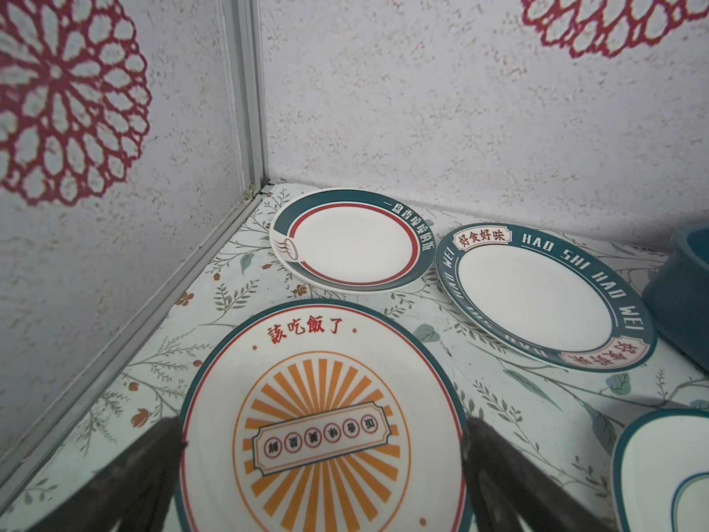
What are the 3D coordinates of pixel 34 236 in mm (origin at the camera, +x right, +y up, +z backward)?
(-231, 20, -188)

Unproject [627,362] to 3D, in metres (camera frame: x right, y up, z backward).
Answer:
(0.205, -0.069, -0.252)

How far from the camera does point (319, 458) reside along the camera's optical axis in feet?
0.597

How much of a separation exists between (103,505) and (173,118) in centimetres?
34.1

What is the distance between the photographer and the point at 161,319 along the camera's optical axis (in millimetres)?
239

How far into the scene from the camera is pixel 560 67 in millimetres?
349

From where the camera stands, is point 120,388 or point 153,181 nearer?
point 120,388

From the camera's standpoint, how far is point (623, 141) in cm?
38.3

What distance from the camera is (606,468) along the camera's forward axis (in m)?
0.210

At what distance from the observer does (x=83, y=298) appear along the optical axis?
0.233 meters

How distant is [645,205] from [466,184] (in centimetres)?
21.2

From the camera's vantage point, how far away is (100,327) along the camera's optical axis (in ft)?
0.836

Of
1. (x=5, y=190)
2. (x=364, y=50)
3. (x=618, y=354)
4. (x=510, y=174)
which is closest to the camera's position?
(x=5, y=190)

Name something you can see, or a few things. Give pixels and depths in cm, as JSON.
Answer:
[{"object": "orange sunburst plate", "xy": [320, 391], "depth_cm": 21.2}]

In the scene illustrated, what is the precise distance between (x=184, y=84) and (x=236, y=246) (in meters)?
0.173

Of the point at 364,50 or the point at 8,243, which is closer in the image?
the point at 8,243

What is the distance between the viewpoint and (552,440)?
0.217 m

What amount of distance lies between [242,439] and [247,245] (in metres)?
0.192
